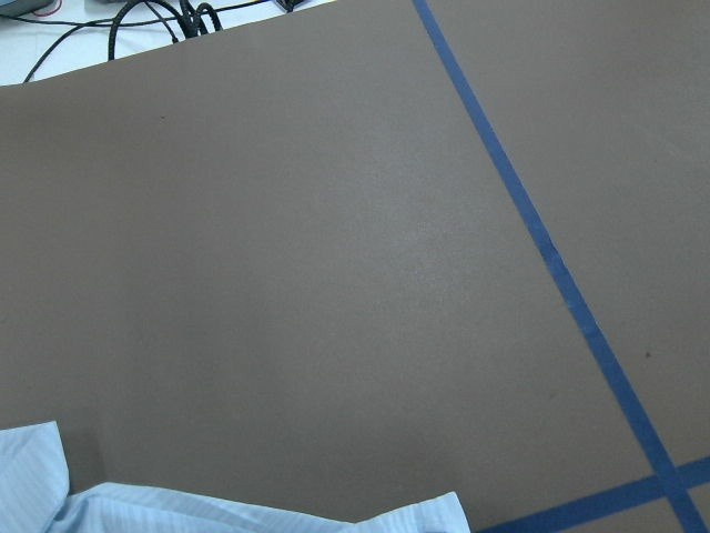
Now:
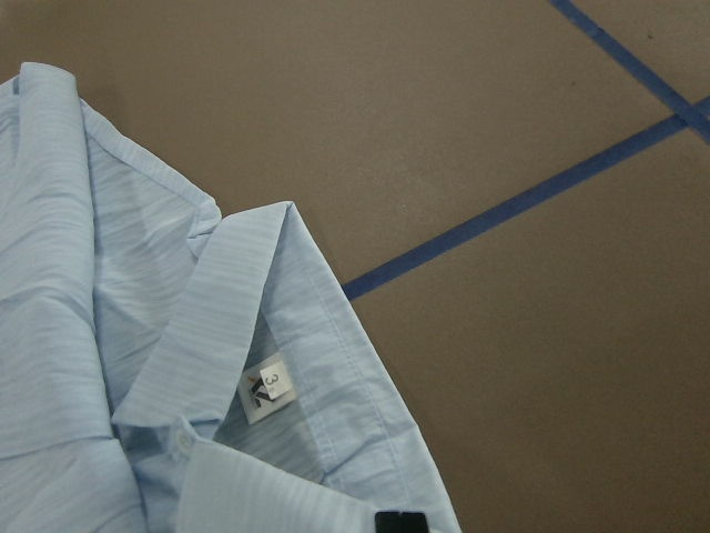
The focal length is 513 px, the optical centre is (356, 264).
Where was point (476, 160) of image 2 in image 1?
[428, 471]
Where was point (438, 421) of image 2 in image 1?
out of view
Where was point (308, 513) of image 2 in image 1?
out of view
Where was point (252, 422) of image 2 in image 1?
out of view
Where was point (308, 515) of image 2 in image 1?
out of view
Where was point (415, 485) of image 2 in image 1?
out of view
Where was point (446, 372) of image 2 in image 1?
out of view
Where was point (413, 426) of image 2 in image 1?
out of view
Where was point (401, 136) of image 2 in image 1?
[355, 408]
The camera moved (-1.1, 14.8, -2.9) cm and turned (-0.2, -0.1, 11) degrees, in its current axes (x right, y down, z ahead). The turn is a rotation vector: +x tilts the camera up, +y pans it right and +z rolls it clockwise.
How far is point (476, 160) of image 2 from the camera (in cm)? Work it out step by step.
In image 1: (428, 471)
Lens distortion: small
Corrected for the turn = (428, 471) rotated by (0.2, 0.1, -11) degrees = (467, 451)
Parallax in y = 451 - 160 = 291 px
Pixels from centre = 451 - 264 = 187 px
Depth = (focal length * move down - pixels from centre * move ahead) / parallax = (513 * 14.8 - 187 * (-2.9)) / 291 = (7592.4 - (-542.3)) / 291 = 8134.7 / 291 = 28.0 cm
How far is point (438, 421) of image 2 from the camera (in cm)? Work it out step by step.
In image 1: out of view, so can't triangulate
Depth by eye: about 22.0 cm
